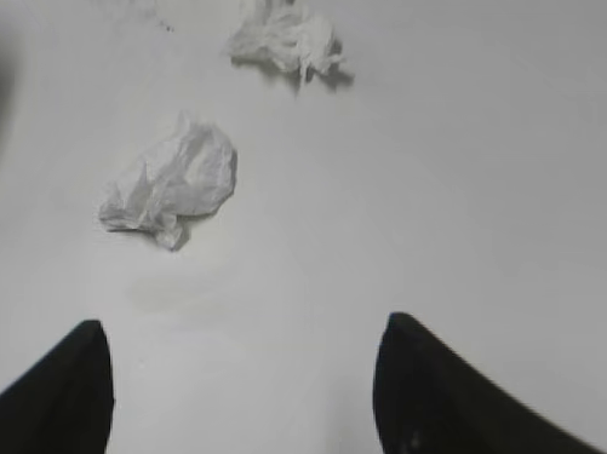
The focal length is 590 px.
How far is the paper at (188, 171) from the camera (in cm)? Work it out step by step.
Physical size ≈ 6.7 cm
Edge pixels: (130, 230), (225, 135)
Apparent size = √((225 − 130)² + (230 − 135)²) = 134 px
Depth = focal length × physical size ÷ apparent size = 590 × 6.7 ÷ 134 = 29.5 cm
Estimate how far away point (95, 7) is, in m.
0.34
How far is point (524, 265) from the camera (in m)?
0.28
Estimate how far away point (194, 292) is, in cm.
29.4
